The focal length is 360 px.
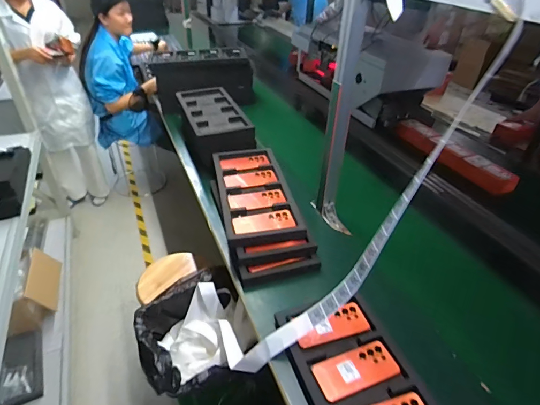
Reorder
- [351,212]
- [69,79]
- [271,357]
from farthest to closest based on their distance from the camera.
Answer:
[69,79], [351,212], [271,357]

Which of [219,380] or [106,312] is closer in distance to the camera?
[219,380]

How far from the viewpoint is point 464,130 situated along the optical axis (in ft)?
5.653

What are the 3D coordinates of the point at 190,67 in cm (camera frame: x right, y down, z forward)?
(-39.6, -66.9, 180.2)

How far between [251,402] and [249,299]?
1.182 feet

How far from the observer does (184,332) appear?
1116mm

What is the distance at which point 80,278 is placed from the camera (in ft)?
6.061

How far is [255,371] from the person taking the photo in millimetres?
807

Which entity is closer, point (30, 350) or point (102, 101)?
point (30, 350)

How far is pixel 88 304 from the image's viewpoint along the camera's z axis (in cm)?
173.5

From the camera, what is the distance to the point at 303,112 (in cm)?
239.3

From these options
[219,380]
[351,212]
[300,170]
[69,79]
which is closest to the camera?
[219,380]

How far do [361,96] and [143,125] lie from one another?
4.318 ft

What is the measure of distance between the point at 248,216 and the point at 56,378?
0.964 m

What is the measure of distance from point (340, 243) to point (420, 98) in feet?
3.144

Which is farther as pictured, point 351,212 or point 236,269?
point 351,212

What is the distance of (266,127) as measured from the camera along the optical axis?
2.259 m

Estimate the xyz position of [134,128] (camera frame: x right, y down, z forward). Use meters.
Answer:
(-0.828, -0.448, 2.174)

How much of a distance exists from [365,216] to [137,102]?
167.3cm

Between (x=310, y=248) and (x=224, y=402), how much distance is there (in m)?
0.532

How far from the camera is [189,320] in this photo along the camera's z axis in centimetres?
112.3

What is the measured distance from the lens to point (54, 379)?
4.118ft

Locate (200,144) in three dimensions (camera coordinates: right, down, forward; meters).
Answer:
(-0.281, -0.229, 1.439)
